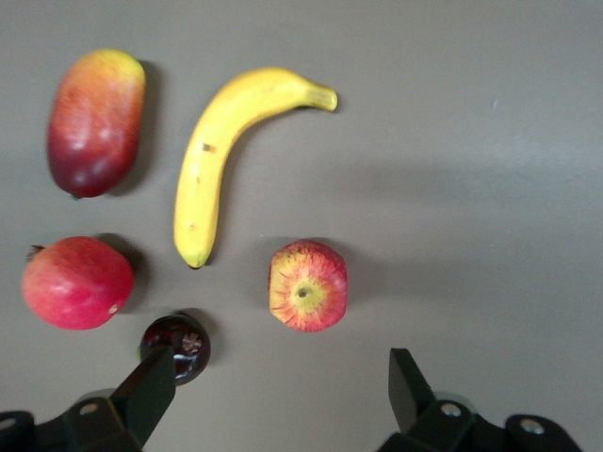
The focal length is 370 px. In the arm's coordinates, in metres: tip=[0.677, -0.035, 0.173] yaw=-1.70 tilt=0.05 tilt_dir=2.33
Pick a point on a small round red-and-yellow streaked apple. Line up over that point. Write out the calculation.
Small round red-and-yellow streaked apple: at (308, 273)
Where the gripper would land: (295, 292)
Gap right in the image ≈ 0.009 m
Gap up in the image ≈ 0.014 m
Image right, in the arm's axes = (cos(yaw), sin(yaw)) = (cos(-1.70), sin(-1.70)) = (-0.129, -0.992)
Image up, in the arm's axes = (-sin(yaw), cos(yaw)) = (0.992, -0.129)
Move = gap right * image right + gap up * image up = 0.009 * (-0.129, -0.992) + 0.014 * (0.992, -0.129) = (0.013, -0.011) m
Target = tip + move = (0.677, -0.035) + (0.013, -0.011) = (0.690, -0.046) m
Distance to move = sqrt(0.013^2 + (-0.011)^2) = 0.017 m
Lined up before the move (within 0.02 m)? 0.017 < 0.02, so yes
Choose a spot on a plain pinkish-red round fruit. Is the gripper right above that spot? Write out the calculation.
Plain pinkish-red round fruit: at (78, 282)
Where the gripper would land: (295, 292)
Gap right in the image ≈ -0.171 m
Gap up in the image ≈ 0.009 m
Image right, in the arm's axes = (cos(yaw), sin(yaw)) = (cos(-1.70), sin(-1.70)) = (-0.129, -0.992)
Image up, in the arm's axes = (-sin(yaw), cos(yaw)) = (0.992, -0.129)
Move = gap right * image right + gap up * image up = -0.171 * (-0.129, -0.992) + 0.009 * (0.992, -0.129) = (0.031, 0.168) m
Target = tip + move = (0.677, -0.035) + (0.031, 0.168) = (0.708, 0.133) m
Distance to move = sqrt(0.031^2 + 0.168^2) = 0.171 m
Lined up (within 0.02 m)? 0.171 >= 0.02, so no
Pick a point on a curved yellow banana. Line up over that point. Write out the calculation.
Curved yellow banana: at (262, 93)
Where the gripper would land: (295, 292)
Gap right in the image ≈ -0.024 m
Gap up in the image ≈ 0.152 m
Image right, in the arm's axes = (cos(yaw), sin(yaw)) = (cos(-1.70), sin(-1.70)) = (-0.129, -0.992)
Image up, in the arm's axes = (-sin(yaw), cos(yaw)) = (0.992, -0.129)
Move = gap right * image right + gap up * image up = -0.024 * (-0.129, -0.992) + 0.152 * (0.992, -0.129) = (0.154, 0.004) m
Target = tip + move = (0.677, -0.035) + (0.154, 0.004) = (0.831, -0.031) m
Distance to move = sqrt(0.154^2 + 0.004^2) = 0.154 m
Lined up before the move (within 0.02 m)? 0.154 >= 0.02, so no
